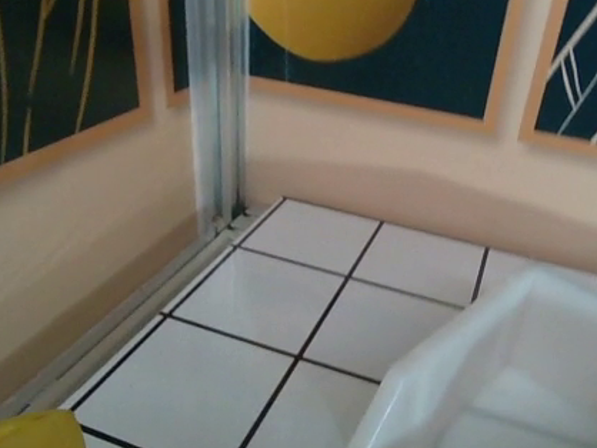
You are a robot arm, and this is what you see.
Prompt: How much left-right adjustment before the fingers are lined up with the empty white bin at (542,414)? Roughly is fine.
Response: Right: 113 mm.

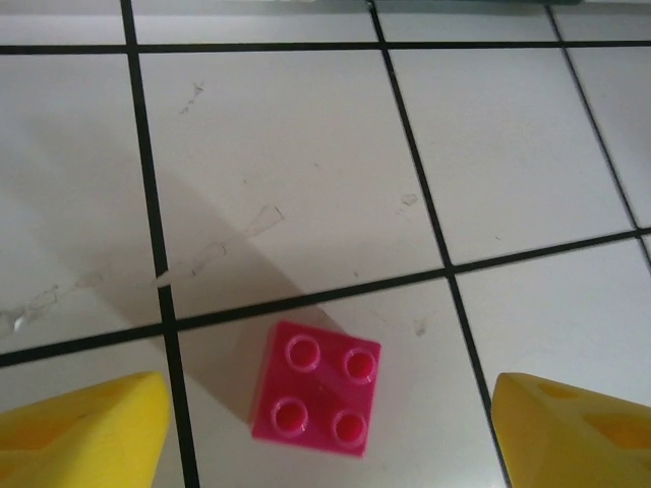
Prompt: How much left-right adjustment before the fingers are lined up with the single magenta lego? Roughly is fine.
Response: Left: 3 mm.

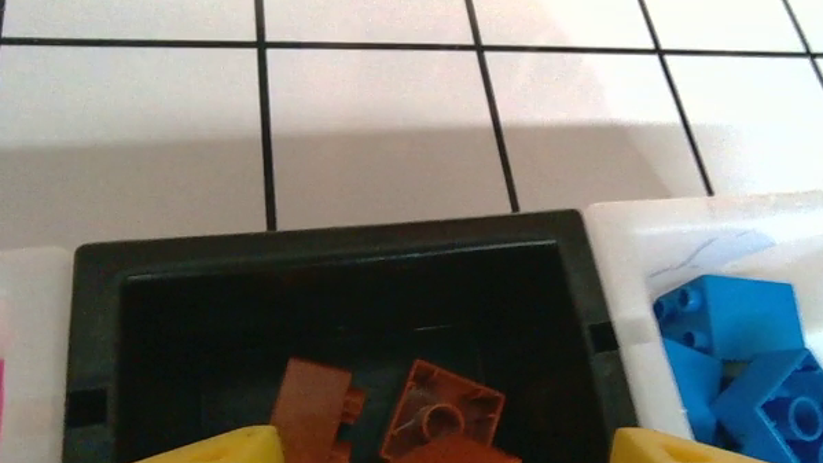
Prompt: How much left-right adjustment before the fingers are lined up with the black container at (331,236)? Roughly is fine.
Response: Left: 26 mm.

